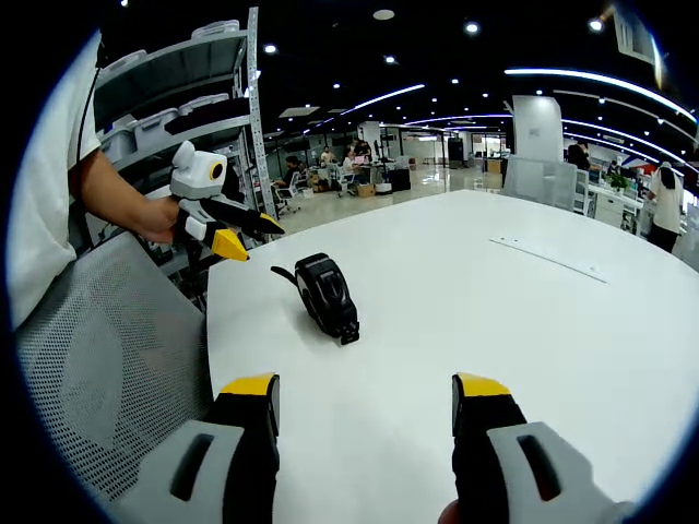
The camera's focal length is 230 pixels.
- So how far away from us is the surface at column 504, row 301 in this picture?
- It's about 27.7 centimeters away.
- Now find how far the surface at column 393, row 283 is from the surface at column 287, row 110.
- 571.0 centimeters
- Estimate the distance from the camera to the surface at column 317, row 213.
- Looks like 376.3 centimeters.
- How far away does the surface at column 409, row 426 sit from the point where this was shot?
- The camera is 15.7 centimeters from the surface at column 409, row 426.
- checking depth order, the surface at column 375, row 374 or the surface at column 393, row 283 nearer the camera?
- Pretty sure it's the surface at column 375, row 374.
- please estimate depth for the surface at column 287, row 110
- Close to 433.4 centimeters.
